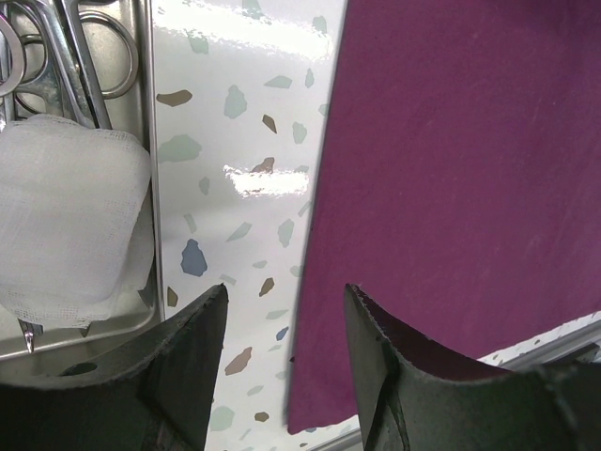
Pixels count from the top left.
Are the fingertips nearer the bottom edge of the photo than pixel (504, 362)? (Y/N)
N
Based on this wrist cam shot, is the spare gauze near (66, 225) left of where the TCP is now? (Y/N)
Y
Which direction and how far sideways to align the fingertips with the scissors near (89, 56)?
left by 2.6 inches
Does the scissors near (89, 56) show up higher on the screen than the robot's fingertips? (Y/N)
Y
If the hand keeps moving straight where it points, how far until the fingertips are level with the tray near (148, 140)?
1.9 inches
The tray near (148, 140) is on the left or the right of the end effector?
left
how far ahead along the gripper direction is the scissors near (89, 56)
1.8 inches
